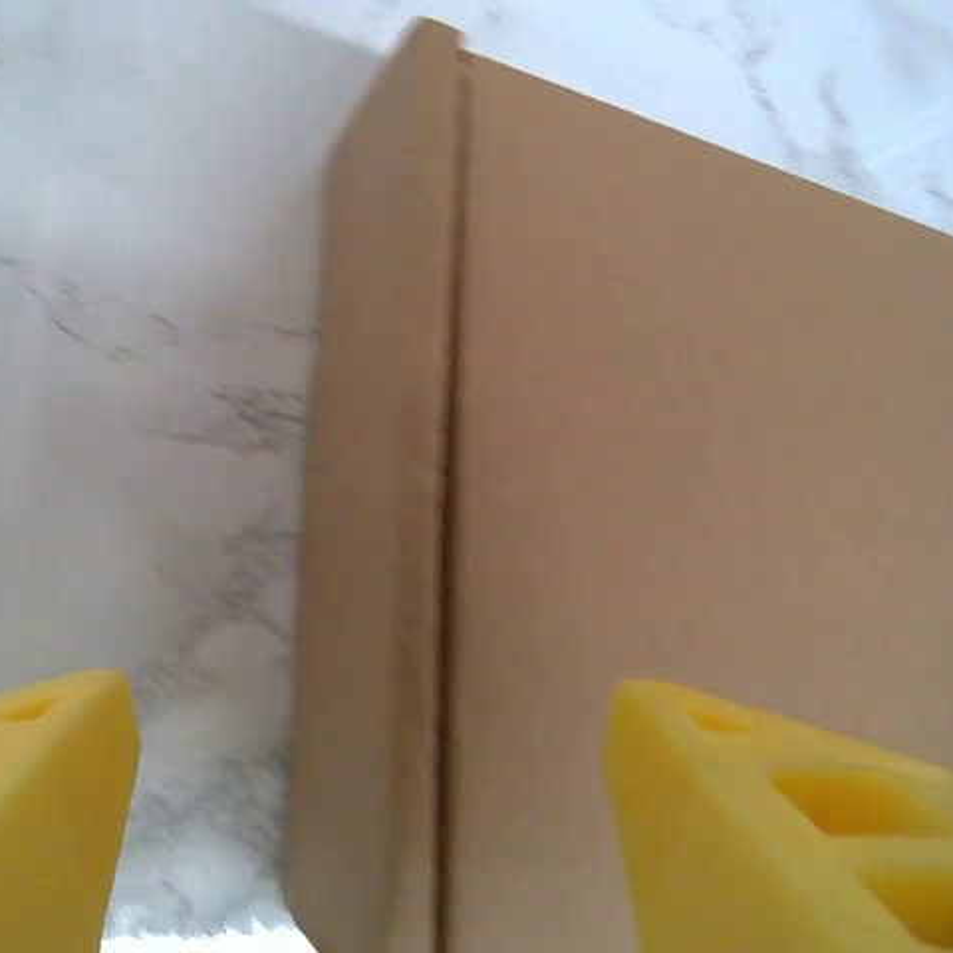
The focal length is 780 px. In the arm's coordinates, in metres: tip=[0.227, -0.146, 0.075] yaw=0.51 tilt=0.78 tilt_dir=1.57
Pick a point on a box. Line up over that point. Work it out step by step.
Box: at (687, 517)
Where the gripper would land: (228, 663)
Gap right in the image ≈ 0.071 m
Gap up in the image ≈ 0.029 m
Image right, in the arm's axes = (cos(yaw), sin(yaw)) = (cos(0.51), sin(0.51)) = (0.873, 0.488)
Image up, in the arm's axes = (-sin(yaw), cos(yaw)) = (-0.488, 0.873)
Move = gap right × image right + gap up × image up = 0.071 × (0.873, 0.488) + 0.029 × (-0.488, 0.873) = (0.048, 0.060) m
Target = tip + move = (0.227, -0.146) + (0.048, 0.060) = (0.275, -0.086) m
Distance to move = √(0.048² + 0.060²) = 0.077 m
Lined up before the move (within 0.02 m)? 0.077 ≥ 0.02, so no
